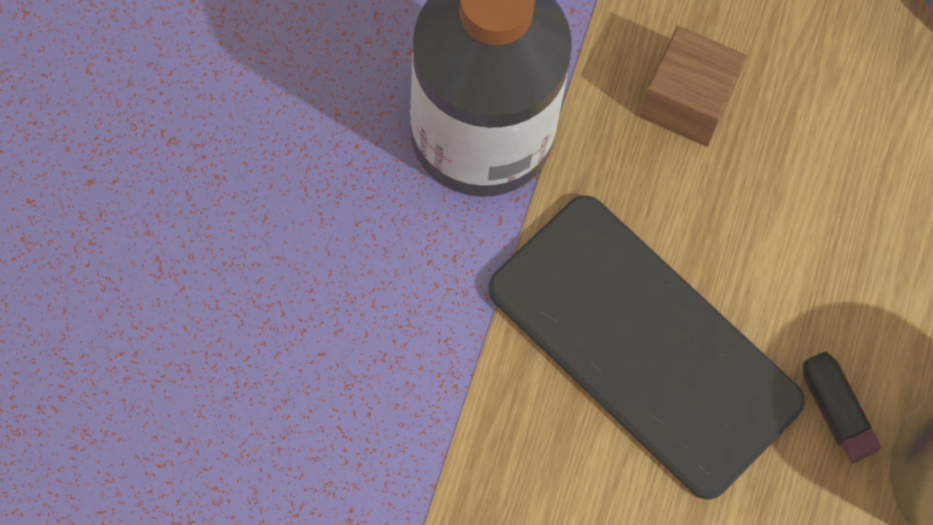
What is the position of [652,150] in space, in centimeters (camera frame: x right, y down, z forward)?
(8.7, -5.2, 98.1)

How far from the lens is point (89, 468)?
0.923 m

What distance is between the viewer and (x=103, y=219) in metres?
0.961

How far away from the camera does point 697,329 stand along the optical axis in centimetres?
94.5

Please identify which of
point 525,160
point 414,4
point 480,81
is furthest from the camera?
point 414,4

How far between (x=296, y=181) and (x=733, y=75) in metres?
0.206

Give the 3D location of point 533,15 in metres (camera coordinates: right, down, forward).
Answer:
(0.028, -0.102, 0.869)

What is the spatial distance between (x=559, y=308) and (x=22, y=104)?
0.267m

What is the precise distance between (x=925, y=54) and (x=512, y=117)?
9.22 inches

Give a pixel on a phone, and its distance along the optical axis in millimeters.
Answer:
(646, 346), 941 millimeters

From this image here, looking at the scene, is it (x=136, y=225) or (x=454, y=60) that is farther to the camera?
(x=136, y=225)

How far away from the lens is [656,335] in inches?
37.13

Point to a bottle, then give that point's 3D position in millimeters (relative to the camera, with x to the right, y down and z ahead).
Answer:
[487,90], at (9, -71, 873)

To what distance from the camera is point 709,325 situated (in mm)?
945

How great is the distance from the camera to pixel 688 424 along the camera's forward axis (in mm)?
930

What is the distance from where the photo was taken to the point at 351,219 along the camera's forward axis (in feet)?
3.167

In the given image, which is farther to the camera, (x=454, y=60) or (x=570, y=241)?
(x=570, y=241)

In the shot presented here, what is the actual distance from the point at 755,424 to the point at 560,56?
187 millimetres

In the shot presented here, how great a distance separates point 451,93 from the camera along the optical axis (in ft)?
2.882
